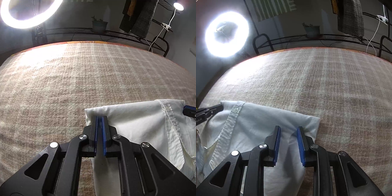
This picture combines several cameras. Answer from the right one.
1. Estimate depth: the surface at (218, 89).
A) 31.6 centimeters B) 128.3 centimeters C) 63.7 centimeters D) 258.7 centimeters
A)
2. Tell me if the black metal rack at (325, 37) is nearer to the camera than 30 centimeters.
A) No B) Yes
A)
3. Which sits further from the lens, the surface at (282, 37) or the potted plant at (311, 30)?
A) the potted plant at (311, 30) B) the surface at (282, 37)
B)
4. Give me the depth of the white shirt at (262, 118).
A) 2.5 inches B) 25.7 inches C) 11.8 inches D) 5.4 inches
D)
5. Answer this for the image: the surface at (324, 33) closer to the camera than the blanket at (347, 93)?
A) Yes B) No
B)
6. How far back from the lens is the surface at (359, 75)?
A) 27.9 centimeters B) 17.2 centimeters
B)
